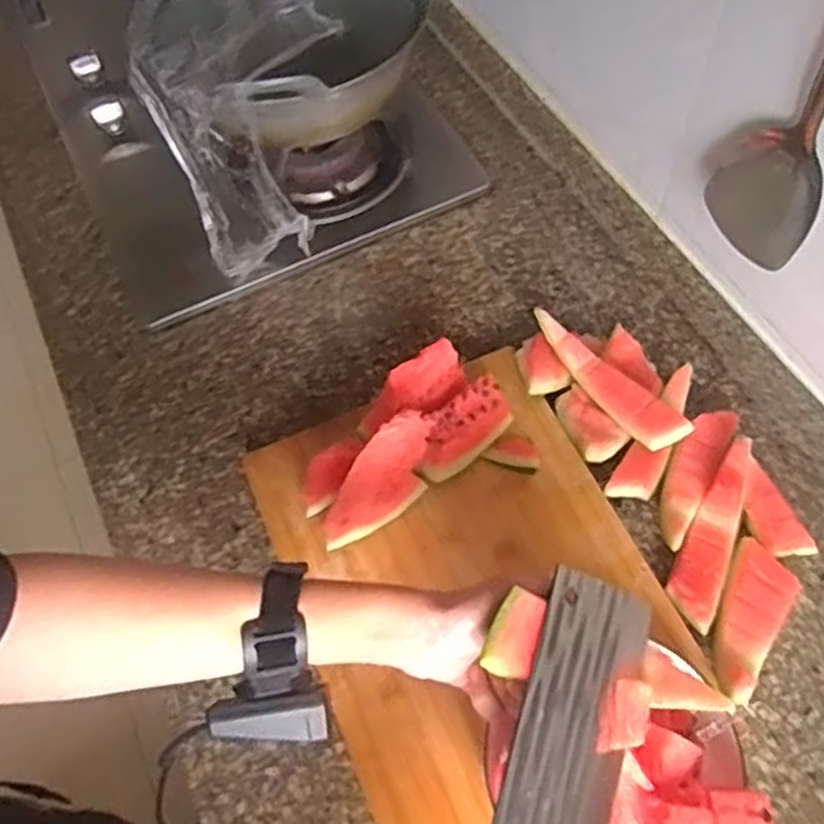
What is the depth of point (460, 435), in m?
0.634
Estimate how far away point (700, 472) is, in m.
0.641
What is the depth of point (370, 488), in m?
0.591
